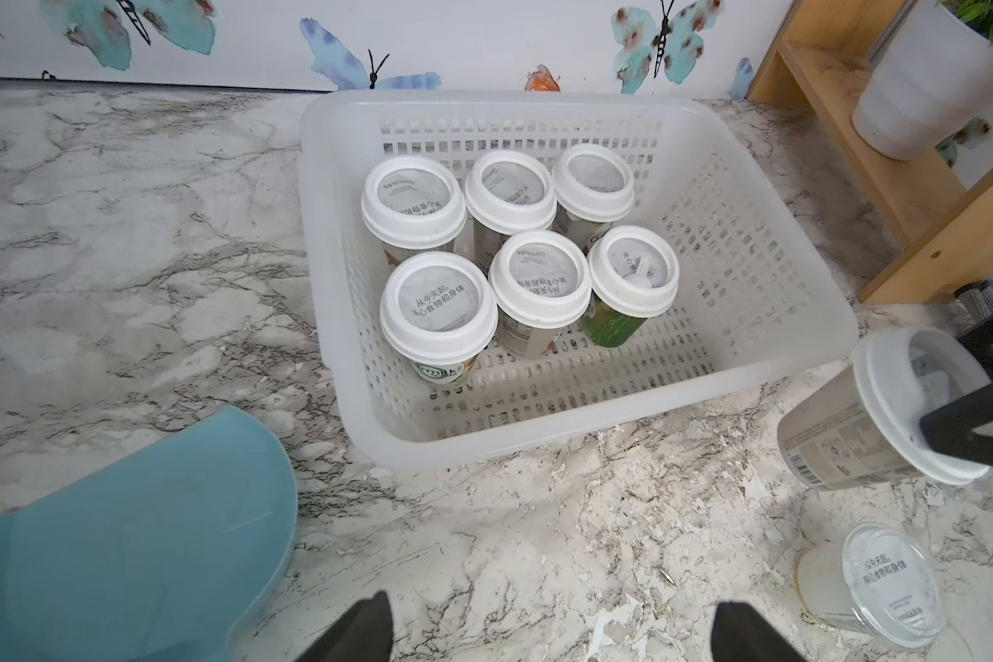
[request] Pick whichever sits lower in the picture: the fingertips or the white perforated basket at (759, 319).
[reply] the fingertips
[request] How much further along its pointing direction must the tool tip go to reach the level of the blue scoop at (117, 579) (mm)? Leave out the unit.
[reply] 98
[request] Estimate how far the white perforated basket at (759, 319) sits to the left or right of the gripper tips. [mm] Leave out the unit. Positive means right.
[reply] +169
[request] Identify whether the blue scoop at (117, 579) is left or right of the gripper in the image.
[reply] left
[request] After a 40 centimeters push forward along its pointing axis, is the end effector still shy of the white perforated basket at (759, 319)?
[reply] no
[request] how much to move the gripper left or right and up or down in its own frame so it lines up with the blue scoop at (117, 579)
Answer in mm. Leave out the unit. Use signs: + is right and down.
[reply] -239, +107
